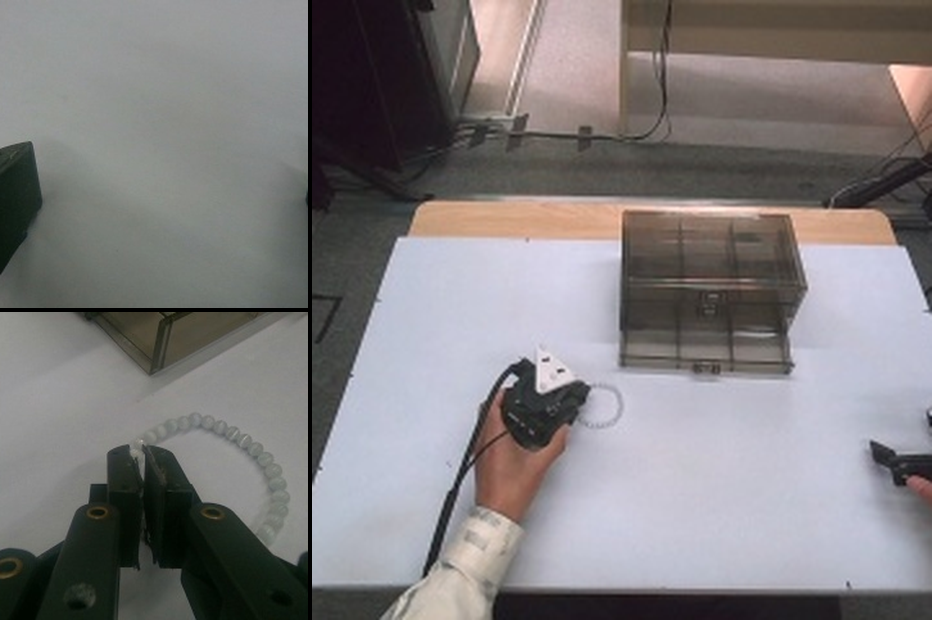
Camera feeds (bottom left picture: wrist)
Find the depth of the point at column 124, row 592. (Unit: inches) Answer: 3.6 inches.
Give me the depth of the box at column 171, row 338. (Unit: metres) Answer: 0.130 metres.
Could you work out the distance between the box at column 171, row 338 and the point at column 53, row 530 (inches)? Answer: 3.9 inches.
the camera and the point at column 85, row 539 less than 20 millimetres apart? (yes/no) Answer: No.
